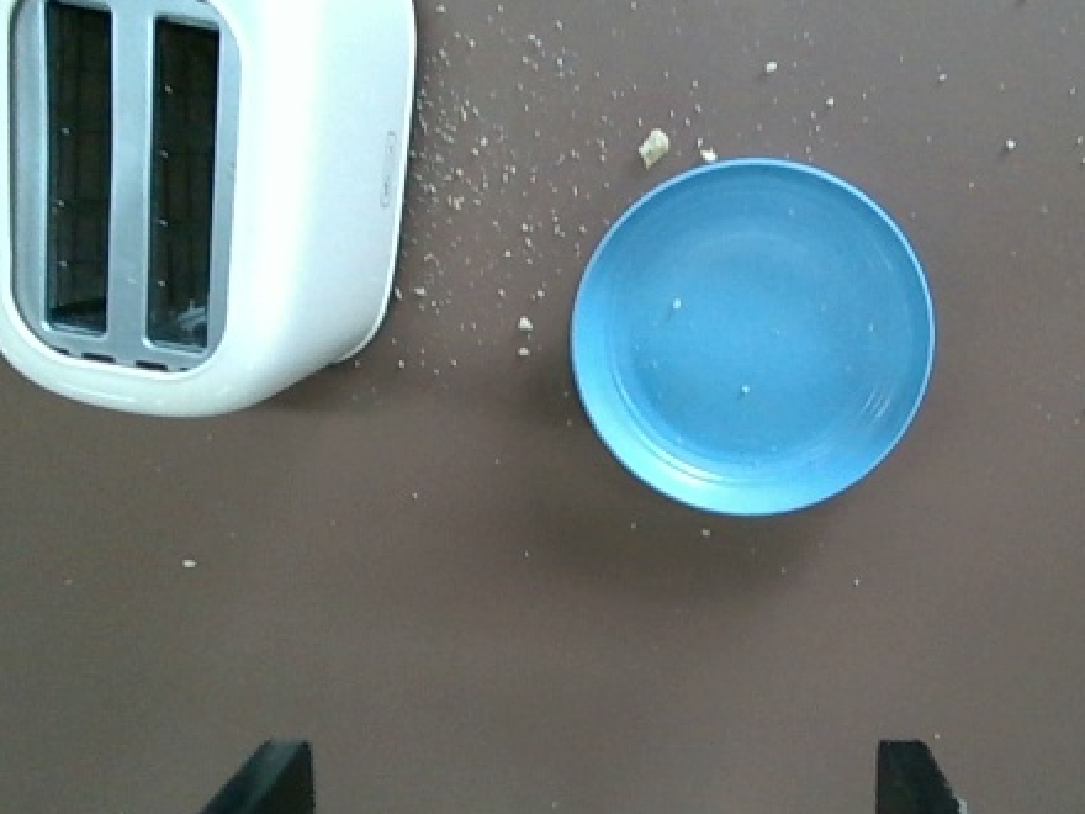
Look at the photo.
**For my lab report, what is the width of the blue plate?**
19.5 cm

